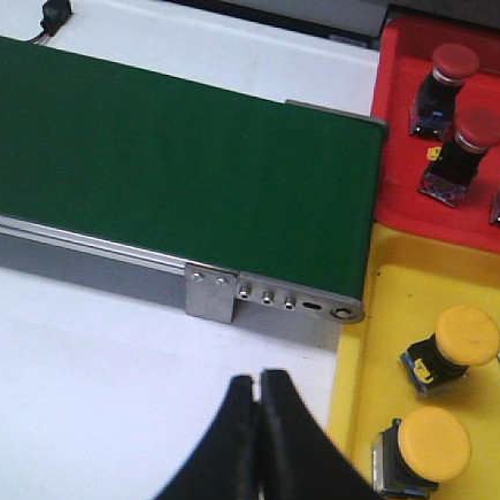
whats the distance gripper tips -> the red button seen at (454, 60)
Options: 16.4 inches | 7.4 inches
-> 16.4 inches
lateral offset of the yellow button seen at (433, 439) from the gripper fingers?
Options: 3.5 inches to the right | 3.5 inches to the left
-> 3.5 inches to the right
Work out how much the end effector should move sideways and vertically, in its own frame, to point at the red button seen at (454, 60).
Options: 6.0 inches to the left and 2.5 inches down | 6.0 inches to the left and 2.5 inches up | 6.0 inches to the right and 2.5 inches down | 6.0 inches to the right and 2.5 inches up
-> 6.0 inches to the right and 2.5 inches up
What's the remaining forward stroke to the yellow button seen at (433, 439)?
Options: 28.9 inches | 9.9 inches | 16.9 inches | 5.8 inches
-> 5.8 inches
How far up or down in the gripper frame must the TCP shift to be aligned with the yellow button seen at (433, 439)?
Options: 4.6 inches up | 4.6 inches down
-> 4.6 inches down
